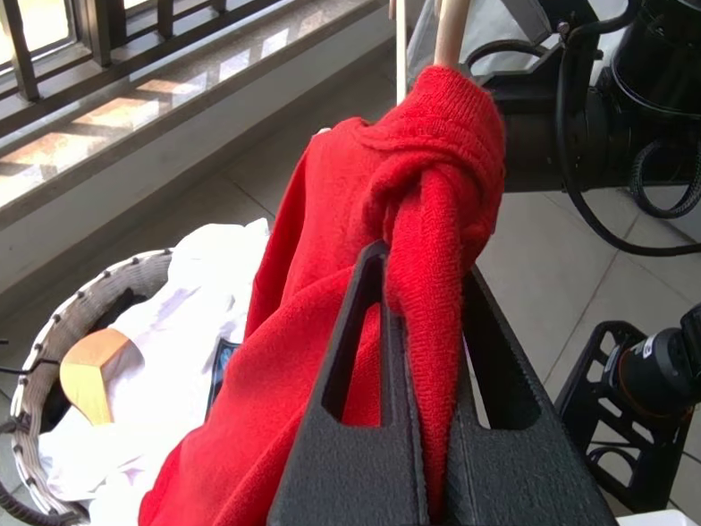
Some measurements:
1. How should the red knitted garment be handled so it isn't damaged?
Hold it gently by a thick, bunched part and avoid pulling hard, so the knit doesn't stretch or snag.
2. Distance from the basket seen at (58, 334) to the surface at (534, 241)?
The estimated distance from the basket seen at (58, 334) to the surface at (534, 241) is 111.4 centimeters.
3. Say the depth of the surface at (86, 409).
The distance from the camera to the surface at (86, 409) is 65.2 centimeters.
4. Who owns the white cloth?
The photo can't show who owns it.
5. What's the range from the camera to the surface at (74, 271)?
Relative to the camera, the surface at (74, 271) sits at a depth of 109.0 centimeters.
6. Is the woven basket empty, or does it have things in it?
The basket has things in it, including white cloth.
